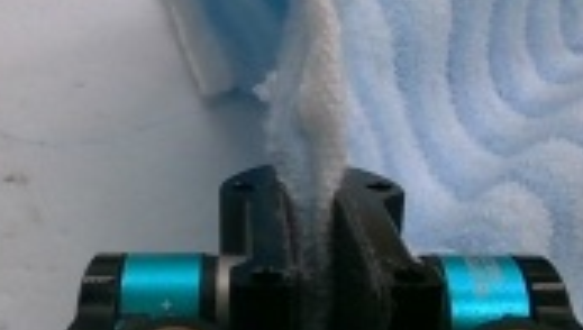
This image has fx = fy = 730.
Input: Check which of the spot at column 463, row 291 and the towel at column 564, row 45 is farther from the camera. Reply in plain English.
Output: The towel at column 564, row 45.
Input: What depth would a depth sensor at the camera report for the spot at column 453, row 25? Report lengths in inches. A rough figure will do. Reply in plain English.
Output: About 7 in.
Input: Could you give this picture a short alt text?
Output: A black gripper with teal-banded parts pinches the edge of a fluffy, pale blue textured cloth on a white surface.
Input: Judge whether the spot at column 190, row 213 lies more than 3.6 in away from the camera. Yes or no?
Output: yes
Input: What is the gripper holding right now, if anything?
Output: A fold of light blue and white fabric
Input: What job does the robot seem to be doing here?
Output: Handling cloth, perhaps folding it
